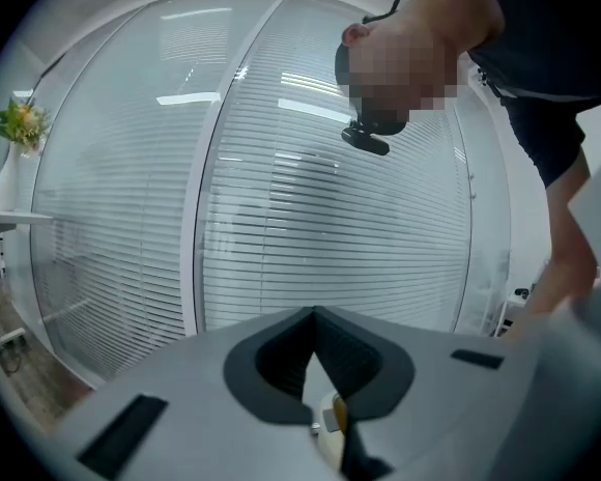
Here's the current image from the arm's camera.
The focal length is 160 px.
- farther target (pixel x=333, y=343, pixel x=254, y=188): Pixel x=254, y=188
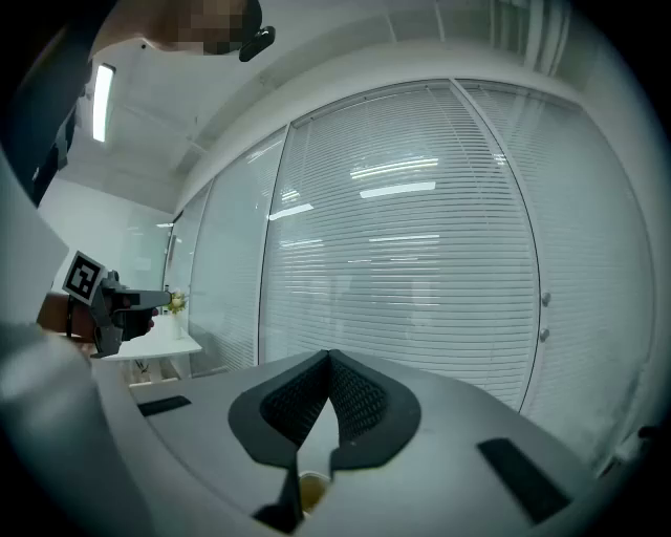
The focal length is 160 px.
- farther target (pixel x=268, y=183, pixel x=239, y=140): Pixel x=239, y=140
